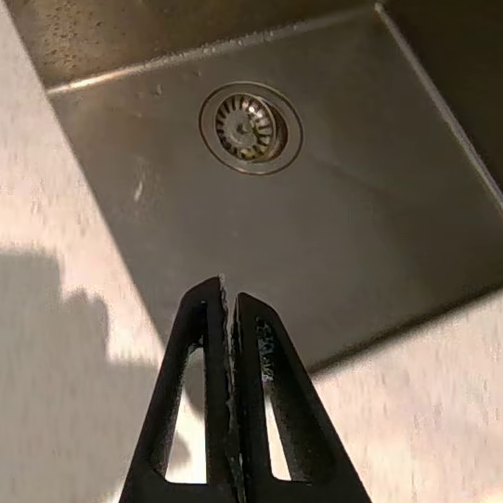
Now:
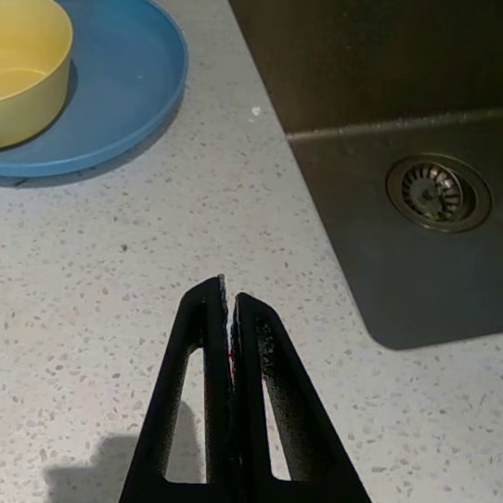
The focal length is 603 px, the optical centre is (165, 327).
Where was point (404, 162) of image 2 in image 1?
[215, 96]
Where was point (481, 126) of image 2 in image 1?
[287, 42]
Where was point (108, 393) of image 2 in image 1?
out of view
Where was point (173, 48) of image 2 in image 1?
out of view
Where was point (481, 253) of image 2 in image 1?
[295, 194]
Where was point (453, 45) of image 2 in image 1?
out of view
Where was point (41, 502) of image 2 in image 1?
out of view
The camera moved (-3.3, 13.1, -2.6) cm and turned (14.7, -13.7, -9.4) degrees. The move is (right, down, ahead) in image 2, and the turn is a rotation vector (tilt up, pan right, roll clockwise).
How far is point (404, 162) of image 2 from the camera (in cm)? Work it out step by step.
In image 1: (215, 96)
Lens distortion: small
Corrected for the turn = (215, 96) rotated by (-14.7, 13.7, 9.4) degrees = (384, 276)
Parallax in y = 276 − 162 = 114 px
Pixels from centre = 276 − 327 = -51 px
Depth = (focal length × move down − pixels from centre × move ahead) ÷ parallax = (603 × 13.1 − (-51) × (-2.6)) ÷ 114 = (7899.3 − 132.6) ÷ 114 = 7766.7 ÷ 114 = 68.1 cm
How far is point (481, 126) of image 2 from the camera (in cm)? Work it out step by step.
In image 1: (287, 42)
Lens distortion: small
Corrected for the turn = (287, 42) rotated by (-14.7, 13.7, 9.4) degrees = (465, 233)
Parallax in y = 233 − 126 = 107 px
Pixels from centre = 233 − 327 = -94 px
Depth = (focal length × move down − pixels from centre × move ahead) ÷ parallax = (603 × 13.1 − (-94) × (-2.6)) ÷ 107 = (7899.3 − 244.4) ÷ 107 = 7654.9 ÷ 107 = 71.5 cm
